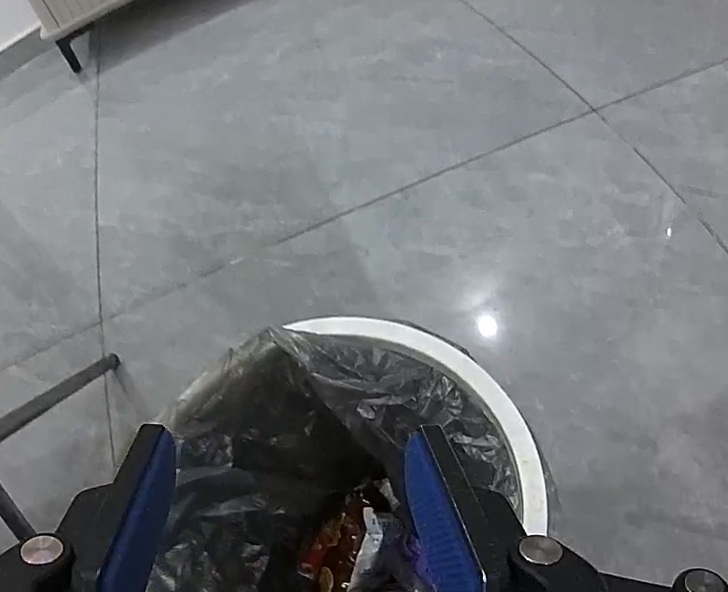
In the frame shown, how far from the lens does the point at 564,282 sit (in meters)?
0.637

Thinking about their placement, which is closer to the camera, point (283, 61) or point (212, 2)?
point (283, 61)

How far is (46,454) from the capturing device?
64.8cm

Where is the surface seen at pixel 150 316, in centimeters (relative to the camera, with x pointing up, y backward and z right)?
(-2.8, -74.1, -28.8)

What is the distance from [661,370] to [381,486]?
334 mm

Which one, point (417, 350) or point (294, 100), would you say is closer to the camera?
point (417, 350)

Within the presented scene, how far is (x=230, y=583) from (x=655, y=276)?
21.72 inches

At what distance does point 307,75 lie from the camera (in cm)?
98.1

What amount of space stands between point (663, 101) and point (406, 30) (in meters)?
0.489

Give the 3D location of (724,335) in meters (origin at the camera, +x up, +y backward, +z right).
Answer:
(-0.043, -0.552, 0.407)

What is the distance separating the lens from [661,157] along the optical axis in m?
0.707

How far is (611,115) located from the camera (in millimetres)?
770

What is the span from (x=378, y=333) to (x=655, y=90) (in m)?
0.718

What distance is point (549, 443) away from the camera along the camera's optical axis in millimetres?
539

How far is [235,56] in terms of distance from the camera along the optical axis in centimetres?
108.8

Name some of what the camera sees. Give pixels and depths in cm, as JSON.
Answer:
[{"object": "trash bin", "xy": [520, 460], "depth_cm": 28.2}]

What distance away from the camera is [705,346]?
1.811 feet

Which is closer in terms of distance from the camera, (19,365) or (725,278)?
(725,278)
